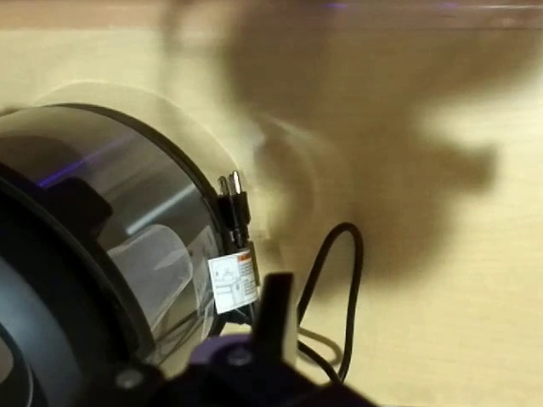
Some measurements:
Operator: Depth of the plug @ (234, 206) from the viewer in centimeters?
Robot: 56.6 centimeters.
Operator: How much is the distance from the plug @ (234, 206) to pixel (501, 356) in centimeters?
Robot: 28.5 centimeters.
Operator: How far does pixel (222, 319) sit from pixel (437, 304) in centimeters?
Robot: 19.8 centimeters.
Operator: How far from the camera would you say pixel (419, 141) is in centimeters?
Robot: 52.0 centimeters.
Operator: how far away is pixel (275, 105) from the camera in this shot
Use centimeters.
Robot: 54.8 centimeters.
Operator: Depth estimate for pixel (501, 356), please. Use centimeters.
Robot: 55.9 centimeters.
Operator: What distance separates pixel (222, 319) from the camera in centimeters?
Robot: 56.8 centimeters.
